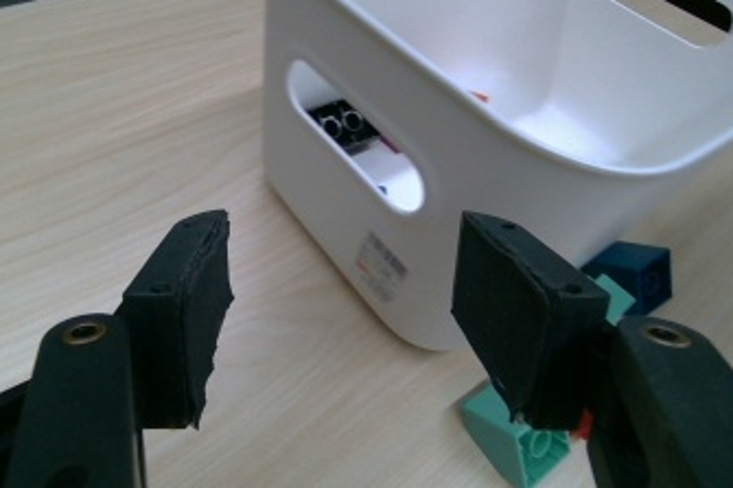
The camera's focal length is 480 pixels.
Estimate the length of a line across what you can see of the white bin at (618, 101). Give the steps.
True size ≈ 19.0 cm
Edges: (265, 156), (707, 156)
Size in pixels = 707 - 265 = 442 px
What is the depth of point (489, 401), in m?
0.22
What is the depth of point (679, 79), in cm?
29.6
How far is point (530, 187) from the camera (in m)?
0.13
